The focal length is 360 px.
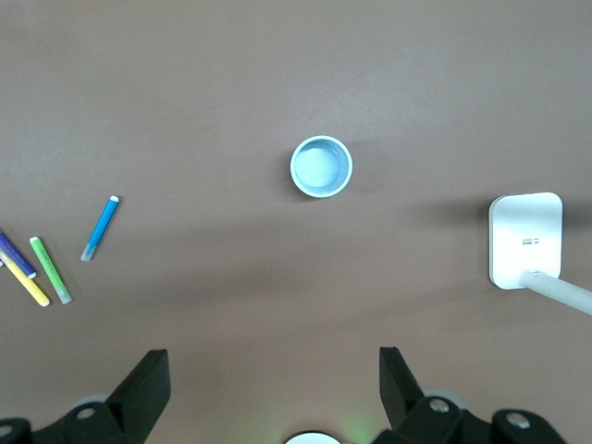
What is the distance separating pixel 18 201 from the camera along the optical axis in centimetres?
63.8

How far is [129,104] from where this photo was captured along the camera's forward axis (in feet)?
1.99

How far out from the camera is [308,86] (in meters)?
0.60

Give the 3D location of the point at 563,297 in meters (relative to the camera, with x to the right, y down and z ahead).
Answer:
(0.395, 0.110, 0.527)

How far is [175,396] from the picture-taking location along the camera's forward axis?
2.300 feet

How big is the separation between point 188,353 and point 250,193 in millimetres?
332

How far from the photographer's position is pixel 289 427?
70.9 cm

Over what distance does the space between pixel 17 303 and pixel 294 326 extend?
0.53 meters

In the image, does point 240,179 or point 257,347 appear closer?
point 240,179

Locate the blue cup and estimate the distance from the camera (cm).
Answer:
[294,166], 56.0 cm

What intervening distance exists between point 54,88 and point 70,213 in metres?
0.21

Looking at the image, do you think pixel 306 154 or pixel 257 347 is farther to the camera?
pixel 257 347

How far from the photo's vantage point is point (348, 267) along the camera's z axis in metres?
0.65

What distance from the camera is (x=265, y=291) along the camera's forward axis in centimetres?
66.0

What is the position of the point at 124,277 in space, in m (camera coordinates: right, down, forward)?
(-0.322, 0.101, 0.660)

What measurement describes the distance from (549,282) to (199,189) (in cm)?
59.9

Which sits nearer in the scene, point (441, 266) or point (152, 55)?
point (152, 55)

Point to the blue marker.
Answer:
[101, 228]

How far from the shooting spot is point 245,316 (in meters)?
0.67
